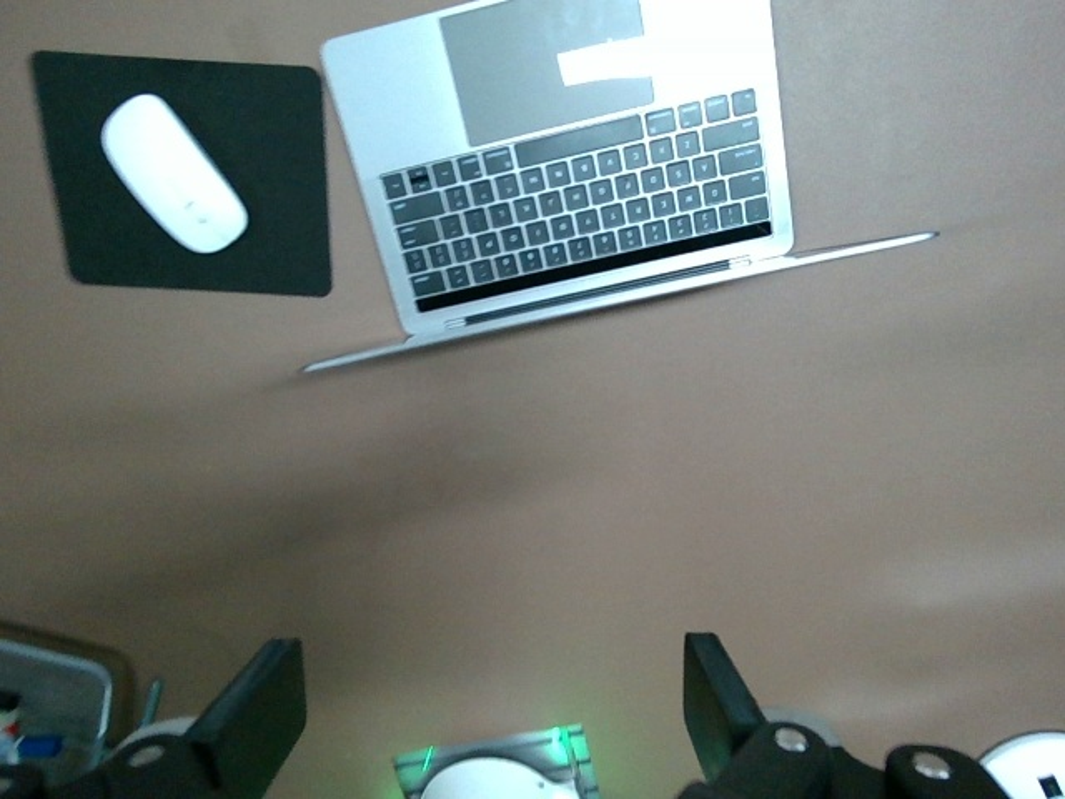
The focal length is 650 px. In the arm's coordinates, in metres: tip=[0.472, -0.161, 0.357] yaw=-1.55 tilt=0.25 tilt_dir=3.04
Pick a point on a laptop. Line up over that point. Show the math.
Laptop: pixel (563, 157)
Going straight down, the gripper lands at: (538, 332)
Offset right in the image ≈ 0.020 m
Offset up in the image ≈ 0.129 m
Image right, in the arm's axes = (cos(yaw), sin(yaw)) = (cos(-1.55), sin(-1.55)) = (0.021, -1.000)
Image up, in the arm's axes = (-sin(yaw), cos(yaw)) = (1.000, 0.021)
Move = offset right × image right + offset up × image up = 0.020 × (0.021, -1.000) + 0.129 × (1.000, 0.021) = (0.129, -0.017) m
New position = tip + move = (0.472, -0.161) + (0.129, -0.017) = (0.601, -0.178) m
Distance to move = √(0.129² + (-0.017)²) = 0.130 m
Already lined up (within 0.02 m)? 0.130 ≥ 0.02, so no
